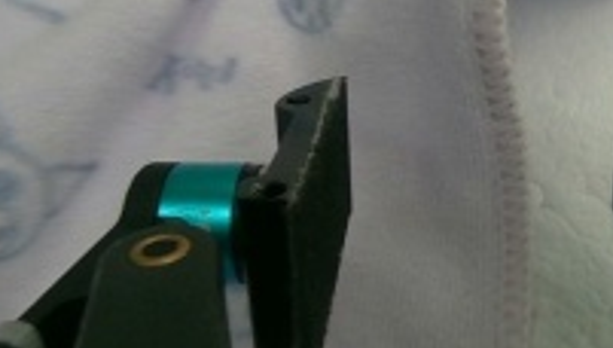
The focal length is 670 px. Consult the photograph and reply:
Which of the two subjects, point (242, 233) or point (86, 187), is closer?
point (242, 233)

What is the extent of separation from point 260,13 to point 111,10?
0.096ft

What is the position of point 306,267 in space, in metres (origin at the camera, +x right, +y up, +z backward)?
(0.000, -0.010, -0.074)

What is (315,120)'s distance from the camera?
0.273 ft

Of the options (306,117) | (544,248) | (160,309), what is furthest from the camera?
(544,248)

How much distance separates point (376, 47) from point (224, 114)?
0.098 ft

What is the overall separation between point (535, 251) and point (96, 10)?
3.80 inches

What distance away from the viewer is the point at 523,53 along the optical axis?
0.441ft

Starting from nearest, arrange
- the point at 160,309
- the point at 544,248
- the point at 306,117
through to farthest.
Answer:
the point at 160,309 < the point at 306,117 < the point at 544,248

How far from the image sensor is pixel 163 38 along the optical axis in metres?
0.134

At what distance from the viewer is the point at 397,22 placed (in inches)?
4.29

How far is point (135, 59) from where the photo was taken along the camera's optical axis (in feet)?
0.428

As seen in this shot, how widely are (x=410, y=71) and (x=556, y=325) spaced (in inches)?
1.94

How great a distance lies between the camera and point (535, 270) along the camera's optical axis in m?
0.114

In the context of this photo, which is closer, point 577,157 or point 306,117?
point 306,117

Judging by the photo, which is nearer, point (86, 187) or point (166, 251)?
point (166, 251)

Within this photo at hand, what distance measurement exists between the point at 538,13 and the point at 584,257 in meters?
0.056

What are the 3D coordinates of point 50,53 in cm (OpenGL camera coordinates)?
(-4.7, 2.3, -13.2)

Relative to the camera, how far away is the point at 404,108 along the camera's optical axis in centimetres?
10.4

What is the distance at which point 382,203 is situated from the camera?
0.104 metres

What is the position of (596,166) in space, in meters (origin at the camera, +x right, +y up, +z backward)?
(0.055, 0.001, -0.121)

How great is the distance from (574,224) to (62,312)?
0.085m

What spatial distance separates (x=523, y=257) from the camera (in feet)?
0.365
